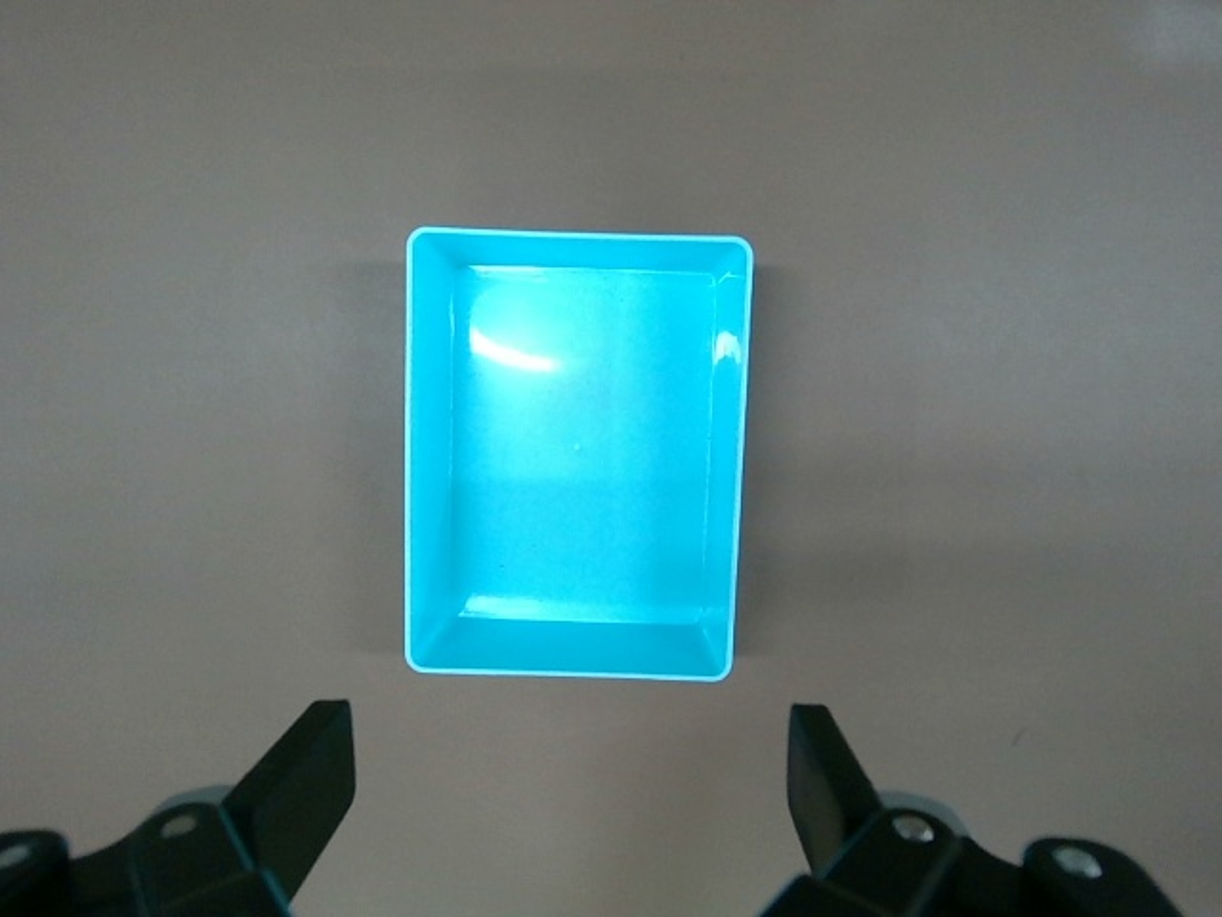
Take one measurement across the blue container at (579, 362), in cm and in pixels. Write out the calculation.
True size ~ 32.4 cm
Edge pixels: (566, 672), (580, 233)
Size in pixels = sqrt((580 - 566)**2 + (672 - 233)**2) = 439 px
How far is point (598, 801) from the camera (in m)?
0.663
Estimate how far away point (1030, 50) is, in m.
0.597
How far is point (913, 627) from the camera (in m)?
0.648
